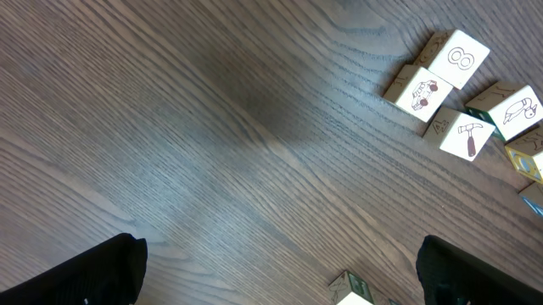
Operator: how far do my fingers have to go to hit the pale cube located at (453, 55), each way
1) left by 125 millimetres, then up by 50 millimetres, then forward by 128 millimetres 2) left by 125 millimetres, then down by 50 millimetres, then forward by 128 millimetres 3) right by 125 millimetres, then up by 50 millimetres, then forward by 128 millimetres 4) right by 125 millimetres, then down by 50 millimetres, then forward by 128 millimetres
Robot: 3
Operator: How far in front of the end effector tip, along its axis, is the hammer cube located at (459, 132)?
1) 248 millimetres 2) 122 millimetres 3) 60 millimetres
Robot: 2
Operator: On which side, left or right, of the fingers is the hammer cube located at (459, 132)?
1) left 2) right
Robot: 2
